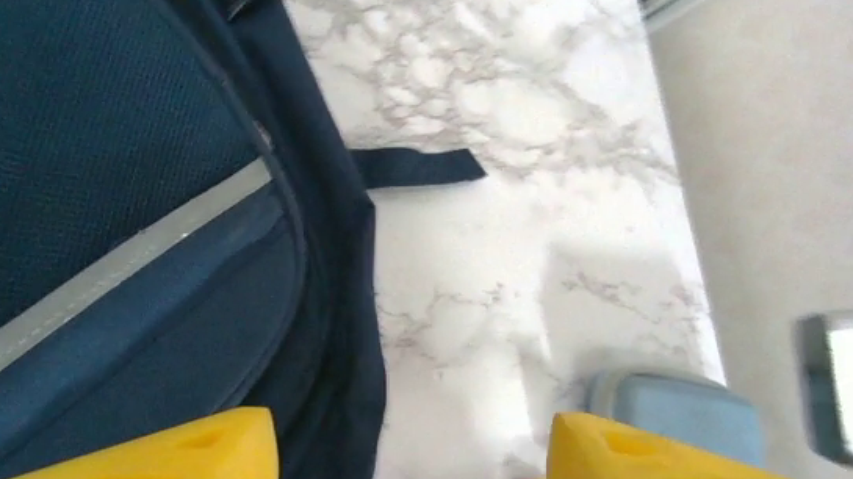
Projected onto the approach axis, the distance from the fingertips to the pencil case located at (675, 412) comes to 9.5 inches.
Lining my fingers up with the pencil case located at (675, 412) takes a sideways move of 7.0 inches right.
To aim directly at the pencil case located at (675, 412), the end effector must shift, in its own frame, down.
